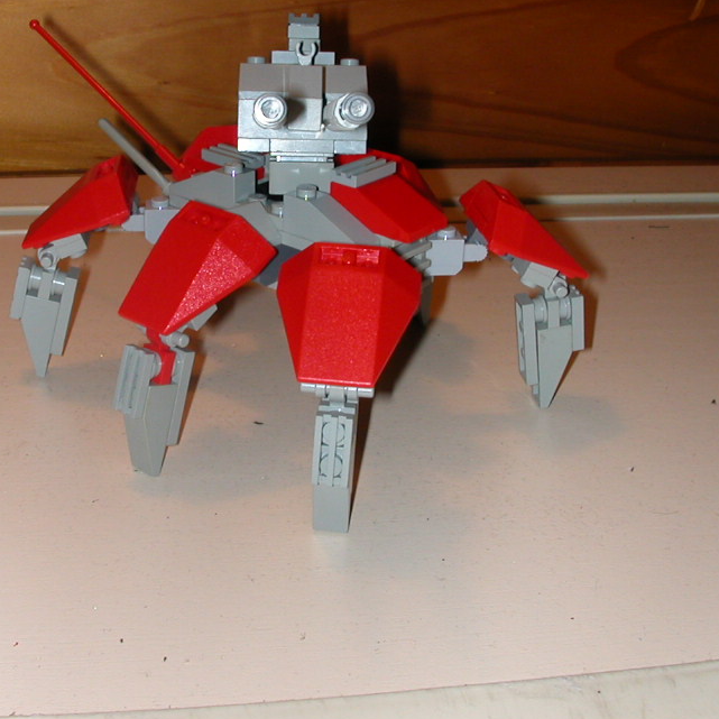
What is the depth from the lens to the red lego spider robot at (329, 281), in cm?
31.2
